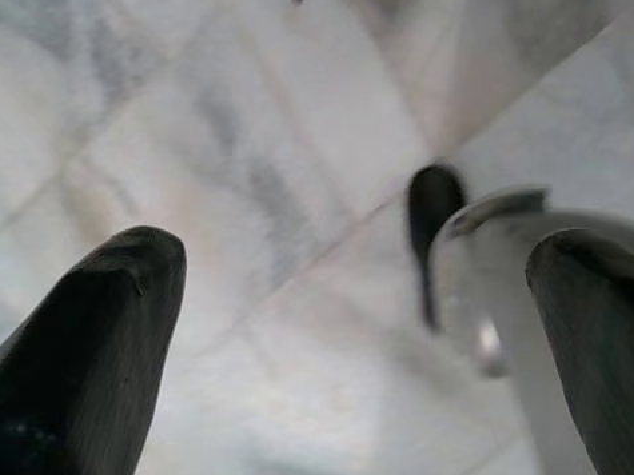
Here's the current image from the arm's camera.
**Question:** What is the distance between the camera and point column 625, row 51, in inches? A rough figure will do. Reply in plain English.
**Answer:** The estimated depth of point column 625, row 51 from the camera is 22 in.

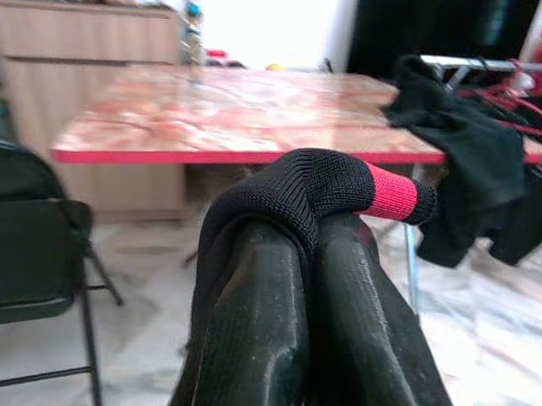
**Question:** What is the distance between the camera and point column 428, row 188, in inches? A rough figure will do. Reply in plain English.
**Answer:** The estimated depth of point column 428, row 188 from the camera is 5 in.

